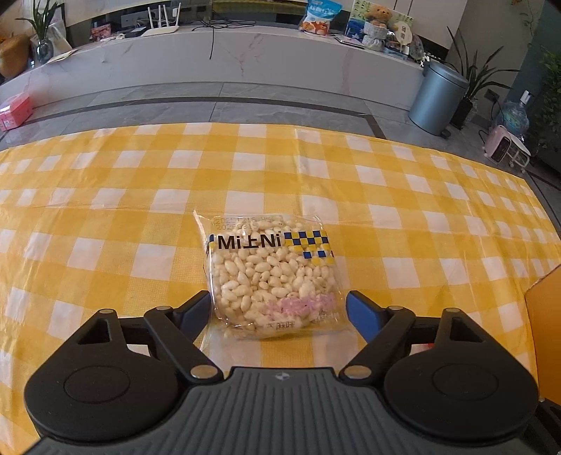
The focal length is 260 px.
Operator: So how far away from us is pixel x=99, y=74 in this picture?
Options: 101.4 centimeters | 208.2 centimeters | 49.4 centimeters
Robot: 101.4 centimeters
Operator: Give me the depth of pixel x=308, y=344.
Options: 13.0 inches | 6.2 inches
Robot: 6.2 inches
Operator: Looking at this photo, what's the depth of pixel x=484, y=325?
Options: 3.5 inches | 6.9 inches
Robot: 6.9 inches
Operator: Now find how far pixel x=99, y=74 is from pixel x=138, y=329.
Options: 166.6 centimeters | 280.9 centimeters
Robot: 166.6 centimeters
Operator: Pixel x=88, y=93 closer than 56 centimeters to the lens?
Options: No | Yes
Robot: No
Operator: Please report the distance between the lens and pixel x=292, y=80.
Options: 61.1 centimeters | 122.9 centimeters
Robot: 122.9 centimeters
